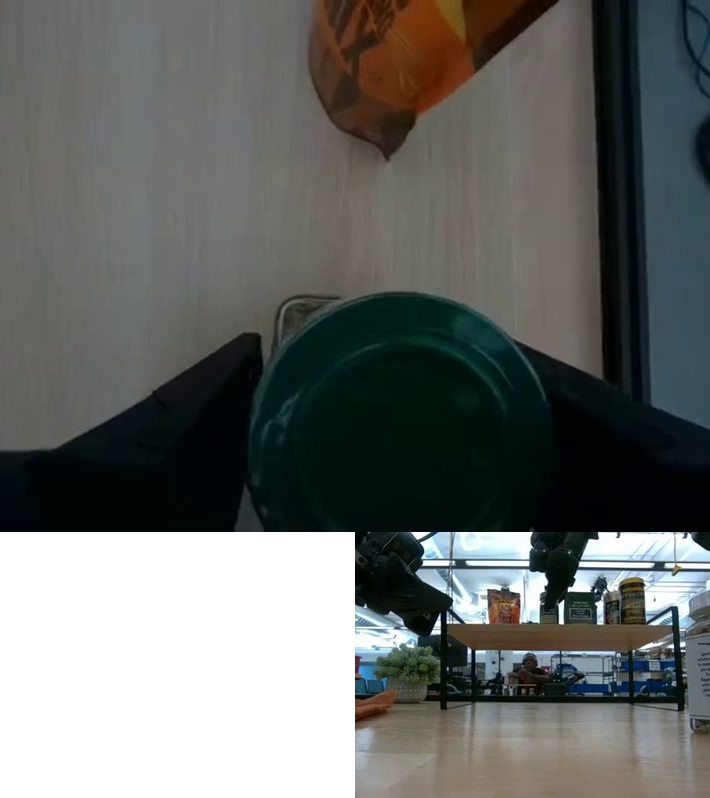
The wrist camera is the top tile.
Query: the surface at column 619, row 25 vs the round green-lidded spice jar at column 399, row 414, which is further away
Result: The surface at column 619, row 25
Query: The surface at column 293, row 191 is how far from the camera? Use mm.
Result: 178 mm
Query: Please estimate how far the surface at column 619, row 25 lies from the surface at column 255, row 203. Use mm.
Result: 322 mm
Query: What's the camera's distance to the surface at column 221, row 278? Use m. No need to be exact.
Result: 0.17 m
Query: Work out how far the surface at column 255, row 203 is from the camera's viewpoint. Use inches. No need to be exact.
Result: 7 in
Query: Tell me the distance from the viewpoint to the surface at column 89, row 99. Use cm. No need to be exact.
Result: 17 cm
